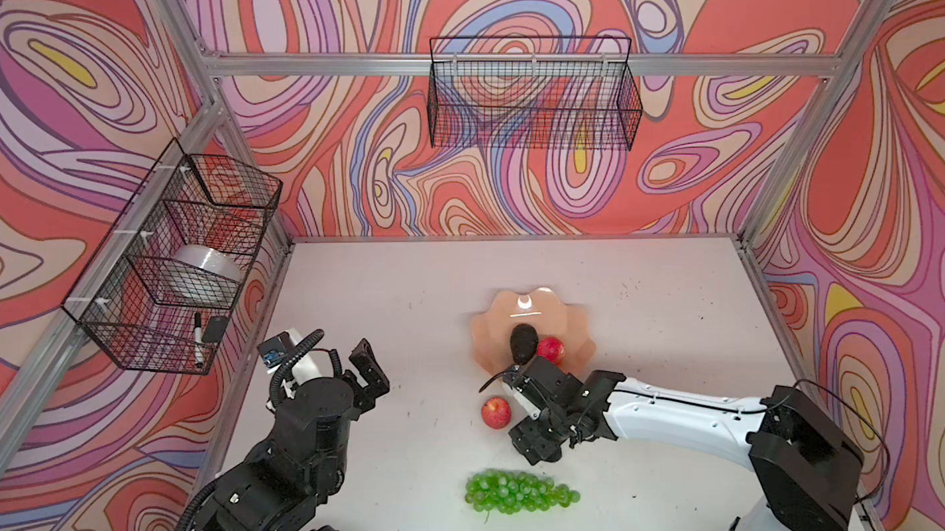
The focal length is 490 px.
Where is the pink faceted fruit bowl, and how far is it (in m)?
(491, 328), 1.021 m
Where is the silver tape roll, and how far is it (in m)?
(223, 263), 0.748 m
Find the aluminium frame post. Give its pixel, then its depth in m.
(837, 80), 0.934 m
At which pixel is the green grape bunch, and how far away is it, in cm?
(488, 492), 80.3 cm
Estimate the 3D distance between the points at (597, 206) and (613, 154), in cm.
14.8
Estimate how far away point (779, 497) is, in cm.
46.6
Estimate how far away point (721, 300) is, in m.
1.121
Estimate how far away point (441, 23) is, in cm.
89.1
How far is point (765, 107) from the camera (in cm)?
102.2
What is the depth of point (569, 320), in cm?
104.6
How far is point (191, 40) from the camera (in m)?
0.861
